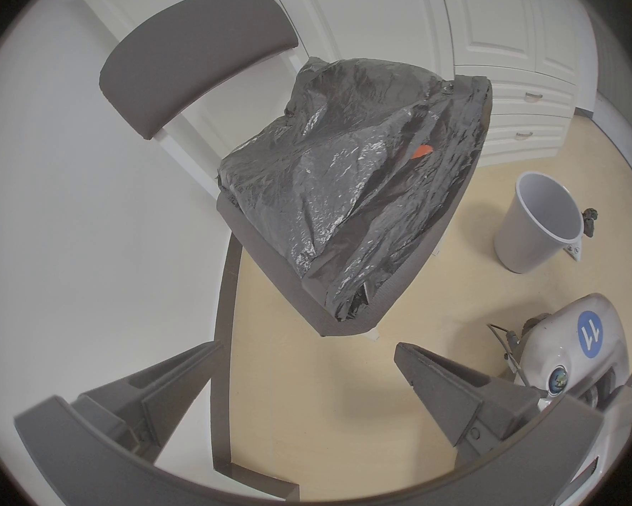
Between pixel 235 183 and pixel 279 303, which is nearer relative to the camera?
pixel 235 183

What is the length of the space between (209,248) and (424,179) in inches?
32.49

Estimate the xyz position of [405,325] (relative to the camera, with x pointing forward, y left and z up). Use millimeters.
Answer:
(495, -267, -213)

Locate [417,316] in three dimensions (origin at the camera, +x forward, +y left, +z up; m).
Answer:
(0.493, -0.302, -0.187)

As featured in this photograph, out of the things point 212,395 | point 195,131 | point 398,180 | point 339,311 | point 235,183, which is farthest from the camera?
point 212,395

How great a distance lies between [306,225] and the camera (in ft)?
0.508

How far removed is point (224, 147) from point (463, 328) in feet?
3.018

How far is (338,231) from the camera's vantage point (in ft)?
0.485

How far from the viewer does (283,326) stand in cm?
64.1

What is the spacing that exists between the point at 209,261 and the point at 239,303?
0.736 feet

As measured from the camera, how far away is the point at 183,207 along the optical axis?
2.101 feet

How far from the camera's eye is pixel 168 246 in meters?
0.549

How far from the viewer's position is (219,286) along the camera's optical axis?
739 mm

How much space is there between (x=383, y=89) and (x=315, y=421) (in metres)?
0.801

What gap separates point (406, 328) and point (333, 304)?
0.483 m

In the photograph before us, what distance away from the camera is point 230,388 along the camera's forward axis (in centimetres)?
59.4

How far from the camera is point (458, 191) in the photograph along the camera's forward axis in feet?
0.518

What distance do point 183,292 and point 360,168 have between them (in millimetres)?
699

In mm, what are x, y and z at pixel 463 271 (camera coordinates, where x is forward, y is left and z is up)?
(492, -467, -57)

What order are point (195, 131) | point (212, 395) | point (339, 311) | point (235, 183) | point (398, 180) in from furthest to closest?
point (212, 395) → point (195, 131) → point (235, 183) → point (398, 180) → point (339, 311)

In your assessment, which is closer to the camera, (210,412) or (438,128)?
(438,128)

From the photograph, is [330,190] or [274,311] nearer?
[330,190]

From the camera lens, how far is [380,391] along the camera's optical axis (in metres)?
0.434
